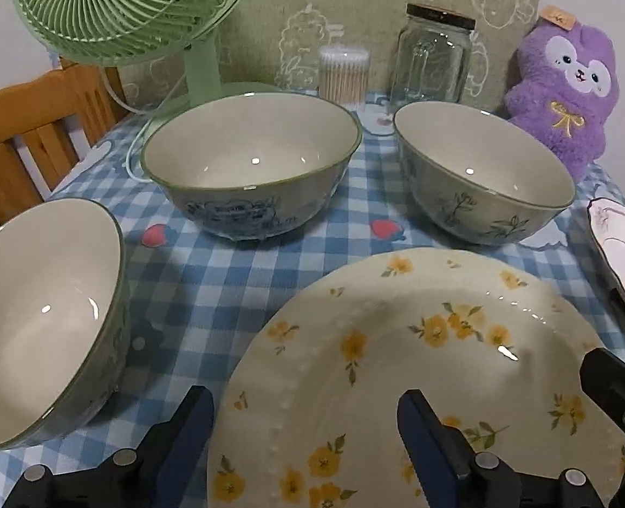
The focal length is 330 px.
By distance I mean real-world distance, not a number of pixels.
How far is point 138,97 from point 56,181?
257mm

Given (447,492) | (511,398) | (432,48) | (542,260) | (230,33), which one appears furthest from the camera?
(230,33)

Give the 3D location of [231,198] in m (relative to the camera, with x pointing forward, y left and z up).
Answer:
(0.144, 0.036, 0.025)

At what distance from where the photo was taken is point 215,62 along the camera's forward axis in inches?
11.36

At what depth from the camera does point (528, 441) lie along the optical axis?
11.8 cm

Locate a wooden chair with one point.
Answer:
(1,143)

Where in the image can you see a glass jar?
(435, 55)

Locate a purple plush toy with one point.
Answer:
(565, 84)

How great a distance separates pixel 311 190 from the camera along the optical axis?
0.521ft

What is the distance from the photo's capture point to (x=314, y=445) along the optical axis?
0.12m

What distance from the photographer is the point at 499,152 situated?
22.0 centimetres

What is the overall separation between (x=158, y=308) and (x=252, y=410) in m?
0.10

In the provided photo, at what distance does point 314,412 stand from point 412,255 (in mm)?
90

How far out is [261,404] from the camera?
11.3 centimetres

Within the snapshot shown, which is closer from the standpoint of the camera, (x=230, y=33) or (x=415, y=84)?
(x=415, y=84)

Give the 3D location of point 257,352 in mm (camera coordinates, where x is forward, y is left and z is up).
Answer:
(126, 22, -39)

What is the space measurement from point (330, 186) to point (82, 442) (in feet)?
0.62

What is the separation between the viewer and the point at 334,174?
162mm

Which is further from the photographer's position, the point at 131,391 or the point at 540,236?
the point at 540,236

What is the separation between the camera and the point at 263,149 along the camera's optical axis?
229mm
